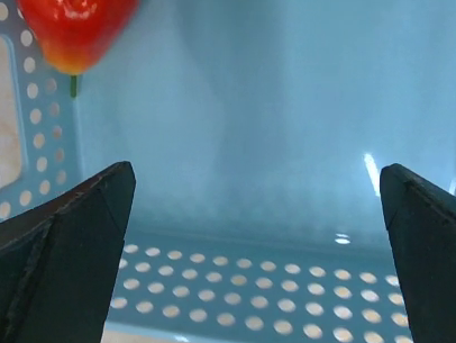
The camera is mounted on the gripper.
Input: Give the lateral move that would center the gripper on the light blue basket near (339,298). Give it in centimeters. Say it as you would aloud.
Output: Right by five centimetres
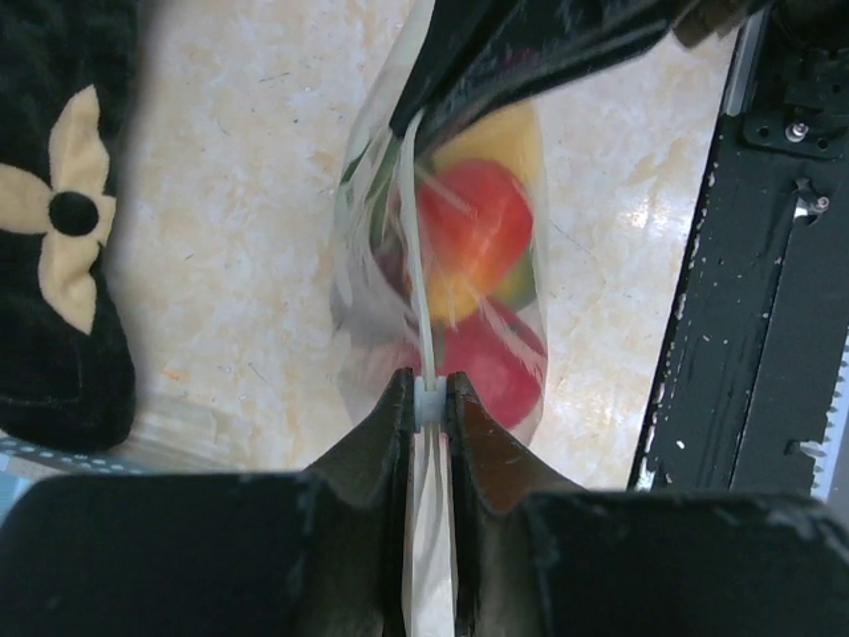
Input: Give the lateral move that would center the gripper on the black metal rail near (743,333). Give it in centimeters. Say it as you would aloud.
Output: Right by twenty-two centimetres
